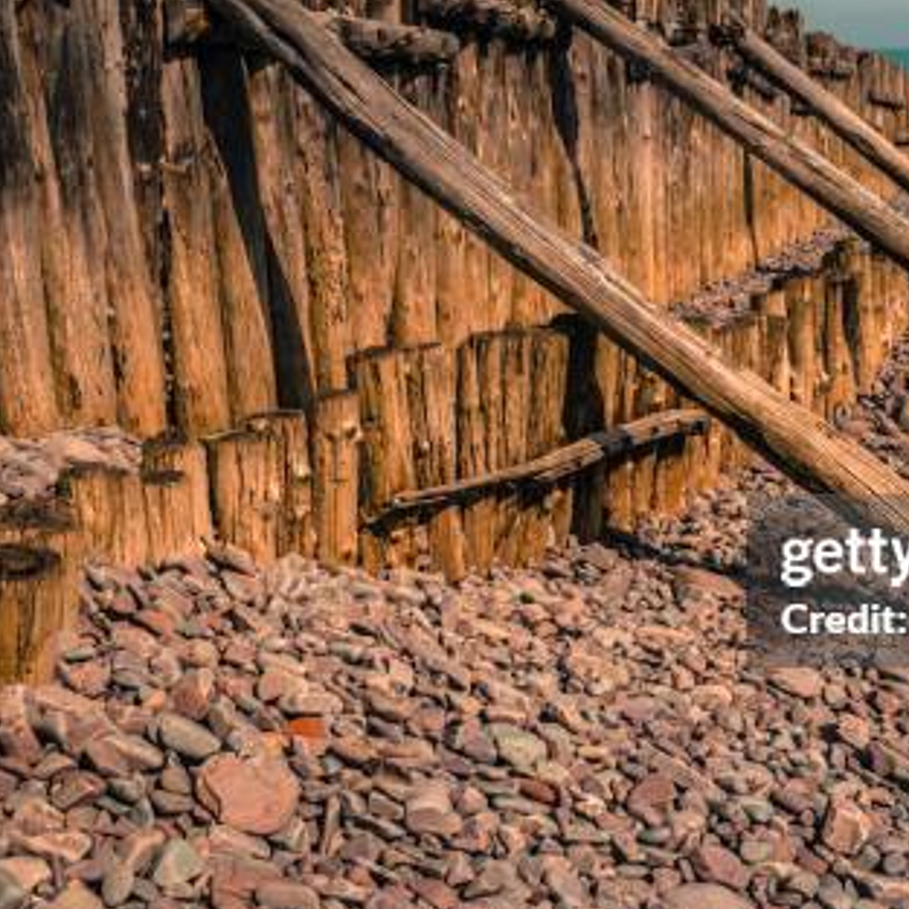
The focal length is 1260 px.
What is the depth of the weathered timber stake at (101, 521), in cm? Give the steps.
Edge pixels: (101, 462), (101, 563)
Physical size ≈ 29.0 cm
Size in the image = 563 - 462 = 101 px
Distance = focal length * physical size / size in the image = 1260 * 29.0 / 101 = 361.8 cm
